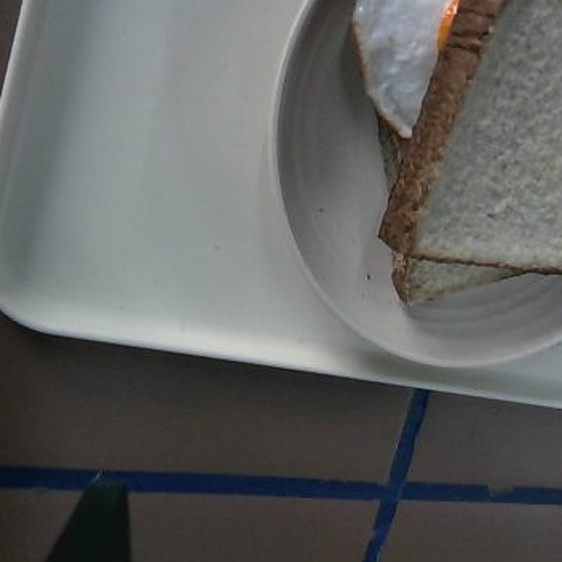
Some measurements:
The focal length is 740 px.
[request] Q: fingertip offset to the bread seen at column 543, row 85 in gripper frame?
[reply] right by 7.7 cm / up by 10.0 cm / forward by 11.1 cm
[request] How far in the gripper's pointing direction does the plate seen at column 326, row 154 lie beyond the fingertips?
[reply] 13.8 cm
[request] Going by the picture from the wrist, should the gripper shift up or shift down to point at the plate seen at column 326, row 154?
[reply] up
